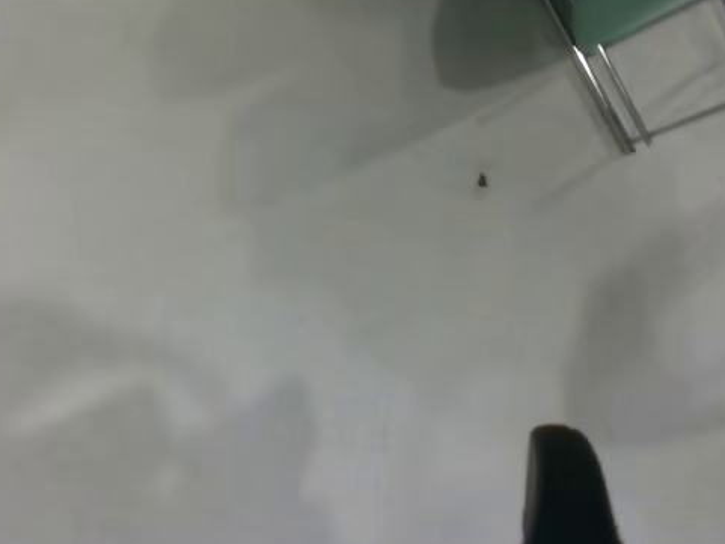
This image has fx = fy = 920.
measured depth of the spot at (x=430, y=71) ... 30 cm
proximity winner the spot at (x=626, y=351) vs the spot at (x=241, y=357) ... the spot at (x=241, y=357)
the spot at (x=656, y=184) depth (from camera) ... 34 cm
the spot at (x=217, y=467) range from camera ... 26 cm
3D dist the spot at (x=217, y=467) to the spot at (x=241, y=357) ... 3 cm
measured depth of the spot at (x=403, y=61) ... 30 cm
the spot at (x=364, y=347) depth ... 29 cm
the spot at (x=403, y=61) to the spot at (x=656, y=184) straight line ... 11 cm
